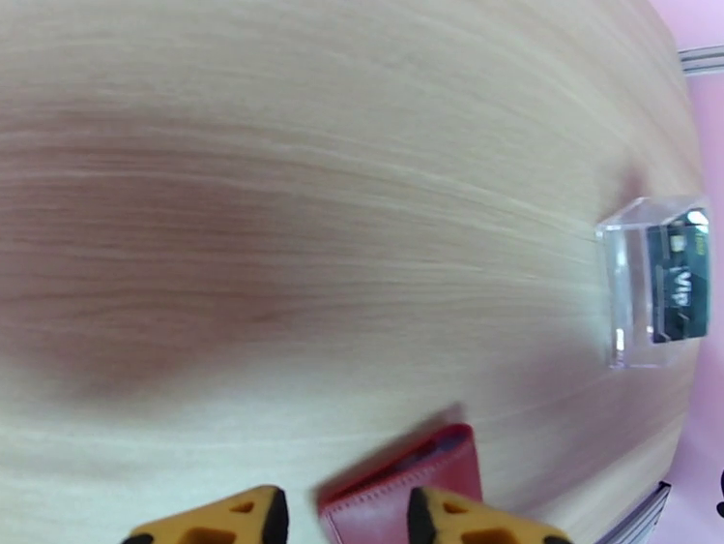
If the goal is to get the dark credit card at <680, 250> nearer the photo's vertical midline, should I tap its left or right side? right
In standard pixel coordinates, does the wallet at <362, 513> have a larger x-coordinate than the dark credit card at <680, 250>? no
